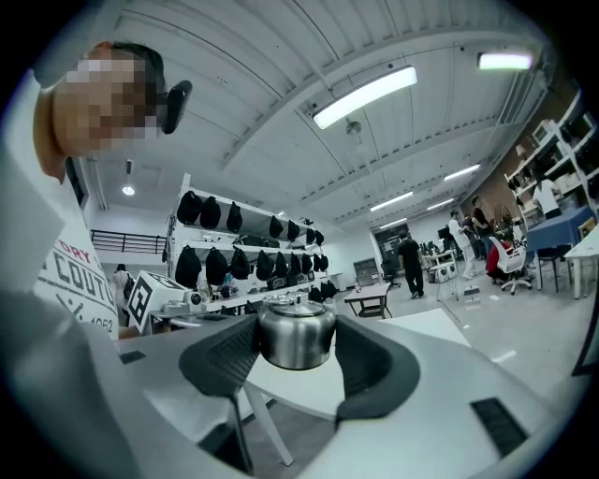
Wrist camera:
Between the spot at pixel (349, 163) and the spot at pixel (249, 310), what's closest to the camera?
Answer: The spot at pixel (249, 310)
In this picture, how far from the camera is the spot at pixel (347, 218) in feet?
Answer: Approx. 15.0 feet
Is it more than 6 feet from the camera to the spot at pixel (398, 173)? True or false?
Answer: True
What's the camera's distance to the spot at pixel (283, 183) in feet?
Answer: Approx. 8.5 feet
Can you tell how far the spot at pixel (309, 277) is from the camera in feet?
Answer: Approx. 7.1 feet
Report the depth value at the spot at pixel (275, 116). Report lengths in feet.
Answer: Approx. 3.8 feet
Distance from the spot at pixel (283, 183) to the spot at pixel (249, 310) in feet?
Answer: Approx. 7.6 feet
